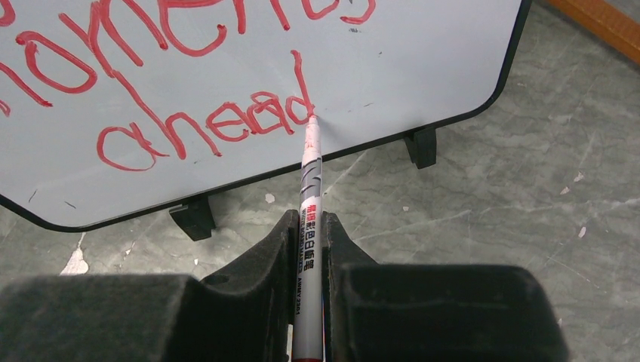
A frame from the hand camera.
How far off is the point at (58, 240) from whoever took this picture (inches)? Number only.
9.2
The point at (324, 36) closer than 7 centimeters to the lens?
no
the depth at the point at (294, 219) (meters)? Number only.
0.141
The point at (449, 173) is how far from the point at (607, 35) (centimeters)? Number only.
14.4
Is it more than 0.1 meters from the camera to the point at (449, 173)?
yes
